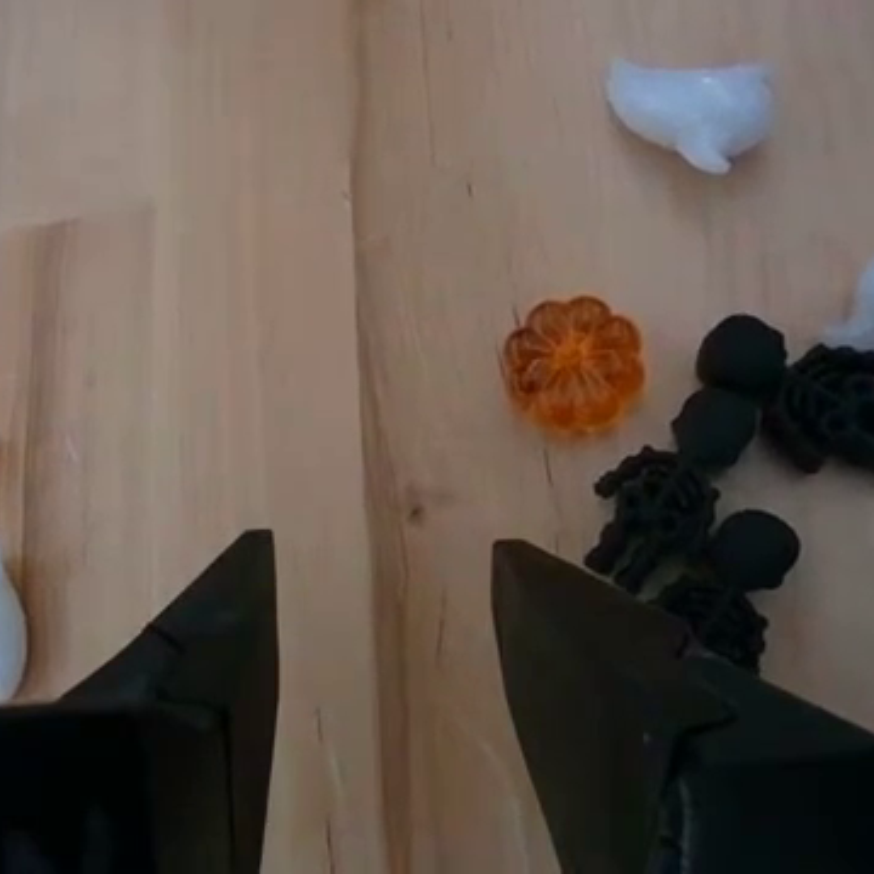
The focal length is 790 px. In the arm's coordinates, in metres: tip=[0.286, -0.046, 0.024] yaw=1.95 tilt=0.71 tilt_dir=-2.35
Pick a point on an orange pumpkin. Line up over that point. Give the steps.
Orange pumpkin: at (576, 343)
Spot straight below the gripper: (470, 600)
Offset right in the image ≈ 0.022 m
Offset up in the image ≈ 0.040 m
Image right, in the arm's axes = (cos(yaw), sin(yaw)) = (cos(1.95), sin(1.95)) = (-0.370, 0.929)
Image up, in the arm's axes = (-sin(yaw), cos(yaw)) = (-0.929, -0.370)
Move = offset right × image right + offset up × image up = 0.022 × (-0.370, 0.929) + 0.040 × (-0.929, -0.370) = (-0.045, 0.006) m
Goal = tip + move = (0.286, -0.046) + (-0.045, 0.006) = (0.241, -0.040) m
Distance to move = √((-0.045)² + 0.006²) = 0.045 m
Already lined up (within 0.02 m)? 0.045 ≥ 0.02, so no
